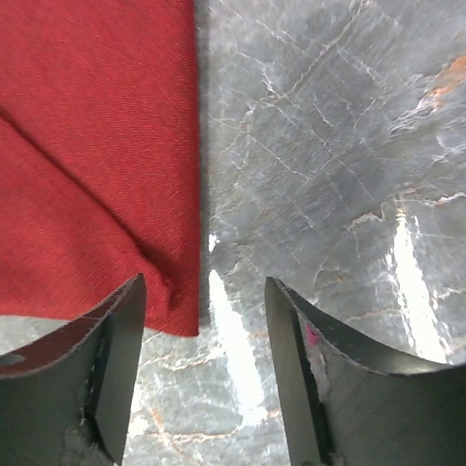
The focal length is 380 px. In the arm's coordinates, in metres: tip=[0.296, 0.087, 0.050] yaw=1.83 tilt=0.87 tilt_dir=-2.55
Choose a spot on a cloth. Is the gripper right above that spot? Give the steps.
Cloth: pixel (50, 130)
Where the gripper would land: (231, 273)
Error right in the picture: about -0.099 m
Error up in the picture: about 0.074 m
Picture right, in the arm's axes = (cos(yaw), sin(yaw)) = (cos(1.83), sin(1.83)) = (-0.256, 0.967)
Picture up, in the arm's axes = (-sin(yaw), cos(yaw)) = (-0.967, -0.256)
Move = error right * picture right + error up * picture up = -0.099 * (-0.256, 0.967) + 0.074 * (-0.967, -0.256) = (-0.046, -0.115) m
Goal = tip + move = (0.296, 0.087) + (-0.046, -0.115) = (0.250, -0.028) m
Length of the move = sqrt((-0.046)^2 + (-0.115)^2) = 0.124 m
Lined up (within 0.02 m)? 0.124 >= 0.02, so no
